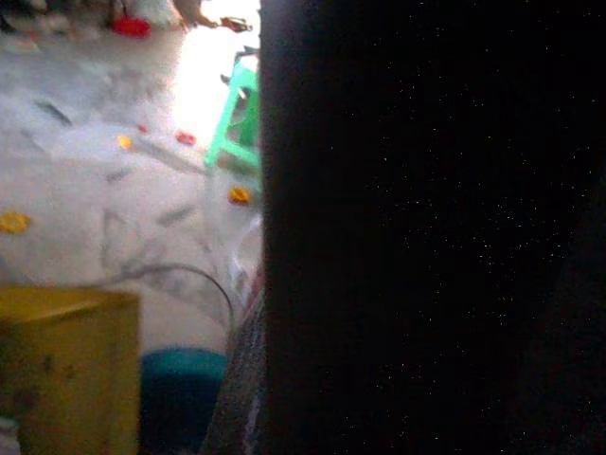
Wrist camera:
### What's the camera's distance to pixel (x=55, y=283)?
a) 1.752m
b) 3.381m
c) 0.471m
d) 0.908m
d) 0.908m

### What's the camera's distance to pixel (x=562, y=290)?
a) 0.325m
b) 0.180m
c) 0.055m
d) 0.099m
c) 0.055m

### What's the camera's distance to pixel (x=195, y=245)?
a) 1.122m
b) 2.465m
a) 1.122m

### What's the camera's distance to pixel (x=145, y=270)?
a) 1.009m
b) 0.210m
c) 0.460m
a) 1.009m

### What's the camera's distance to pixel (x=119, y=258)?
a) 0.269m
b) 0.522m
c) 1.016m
c) 1.016m

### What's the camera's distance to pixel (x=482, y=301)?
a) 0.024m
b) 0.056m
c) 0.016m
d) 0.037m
b) 0.056m

